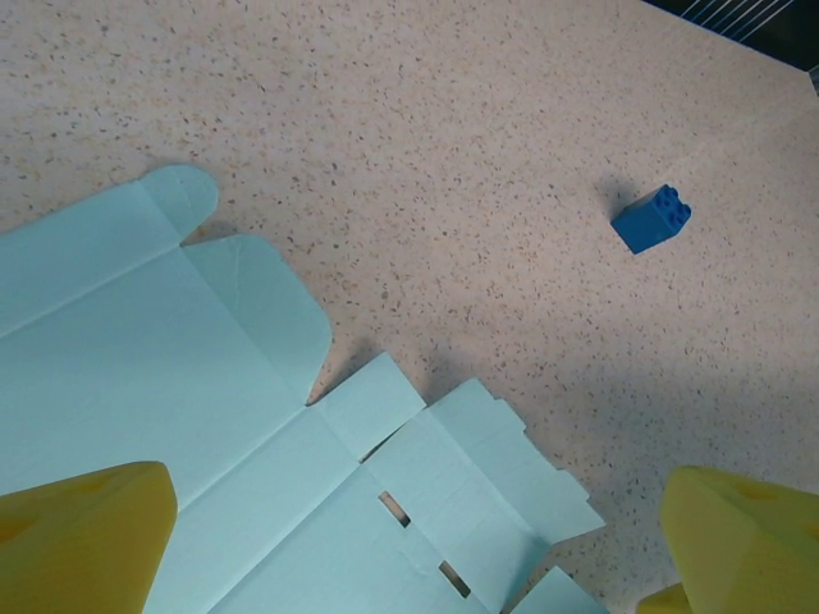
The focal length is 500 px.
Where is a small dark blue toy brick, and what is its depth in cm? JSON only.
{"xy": [658, 216], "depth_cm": 36.1}
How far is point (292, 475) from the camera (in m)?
0.236
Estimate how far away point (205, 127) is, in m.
0.271
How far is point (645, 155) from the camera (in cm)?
44.1
